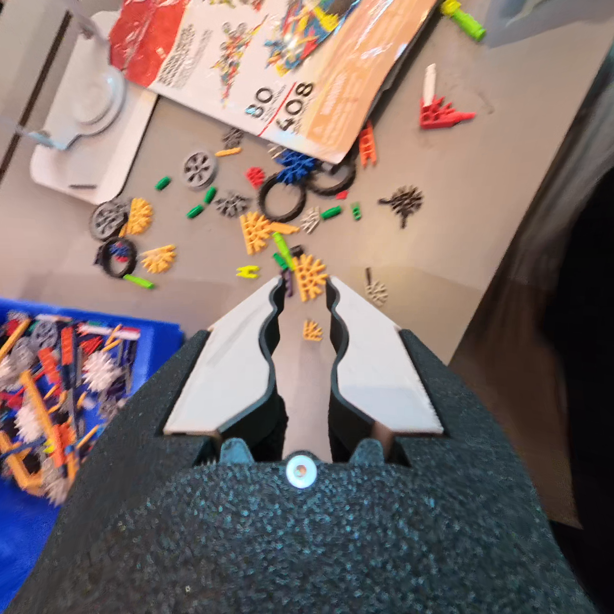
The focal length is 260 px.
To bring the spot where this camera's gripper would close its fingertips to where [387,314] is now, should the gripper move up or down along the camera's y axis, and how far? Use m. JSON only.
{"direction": "down", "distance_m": 0.021}

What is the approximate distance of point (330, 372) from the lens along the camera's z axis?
20.3 cm

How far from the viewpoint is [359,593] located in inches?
1.48

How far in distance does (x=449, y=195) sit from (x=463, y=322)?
0.093m

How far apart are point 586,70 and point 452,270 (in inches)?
6.20

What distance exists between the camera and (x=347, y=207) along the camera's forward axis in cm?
21.2

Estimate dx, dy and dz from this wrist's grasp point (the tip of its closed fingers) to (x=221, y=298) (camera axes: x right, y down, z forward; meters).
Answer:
(-0.079, 0.008, 0.085)

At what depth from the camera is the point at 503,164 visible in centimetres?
18.2

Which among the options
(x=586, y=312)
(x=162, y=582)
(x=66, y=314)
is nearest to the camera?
(x=162, y=582)

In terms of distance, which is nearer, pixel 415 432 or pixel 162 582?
pixel 162 582

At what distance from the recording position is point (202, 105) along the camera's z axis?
0.255m

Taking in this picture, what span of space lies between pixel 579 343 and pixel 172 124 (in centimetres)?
43.4

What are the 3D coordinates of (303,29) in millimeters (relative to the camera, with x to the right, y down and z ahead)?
(-3, -251, 233)

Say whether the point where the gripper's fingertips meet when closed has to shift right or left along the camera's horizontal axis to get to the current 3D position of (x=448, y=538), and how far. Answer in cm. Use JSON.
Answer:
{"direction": "right", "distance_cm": 2.3}

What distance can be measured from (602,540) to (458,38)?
1.371 ft

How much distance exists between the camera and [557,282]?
0.249 metres

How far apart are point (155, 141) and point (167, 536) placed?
34.9 centimetres

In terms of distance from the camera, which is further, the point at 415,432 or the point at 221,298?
the point at 221,298

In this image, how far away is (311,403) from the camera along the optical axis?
8.03 inches

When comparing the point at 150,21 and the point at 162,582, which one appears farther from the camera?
the point at 150,21

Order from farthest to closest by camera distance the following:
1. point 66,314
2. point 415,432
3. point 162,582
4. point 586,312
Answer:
1. point 586,312
2. point 66,314
3. point 415,432
4. point 162,582

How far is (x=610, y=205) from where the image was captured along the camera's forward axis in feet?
0.722

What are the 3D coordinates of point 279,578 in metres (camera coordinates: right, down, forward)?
(-0.004, 0.041, 0.039)

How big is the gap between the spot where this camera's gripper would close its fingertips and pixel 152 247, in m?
0.202

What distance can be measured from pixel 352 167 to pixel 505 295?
196 mm

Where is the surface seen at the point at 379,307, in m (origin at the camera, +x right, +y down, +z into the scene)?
(0.055, 0.001, 0.196)

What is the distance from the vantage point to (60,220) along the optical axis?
1.016 ft
